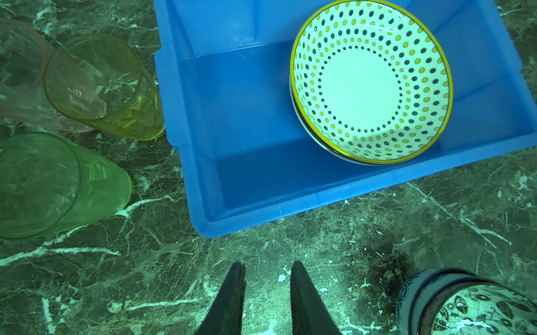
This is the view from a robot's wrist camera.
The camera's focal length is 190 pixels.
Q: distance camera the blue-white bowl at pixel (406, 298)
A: roughly 20.5 centimeters
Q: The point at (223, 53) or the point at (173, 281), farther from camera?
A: the point at (223, 53)
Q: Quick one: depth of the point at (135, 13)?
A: roughly 28.5 centimeters
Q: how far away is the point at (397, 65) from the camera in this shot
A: roughly 26.3 centimeters
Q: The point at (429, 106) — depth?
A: roughly 24.3 centimeters
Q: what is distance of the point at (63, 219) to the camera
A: roughly 15.1 centimeters
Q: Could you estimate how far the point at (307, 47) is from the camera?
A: roughly 24.3 centimeters
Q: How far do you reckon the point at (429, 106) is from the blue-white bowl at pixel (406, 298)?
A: roughly 21.9 centimeters
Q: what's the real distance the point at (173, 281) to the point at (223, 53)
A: roughly 29.7 centimeters
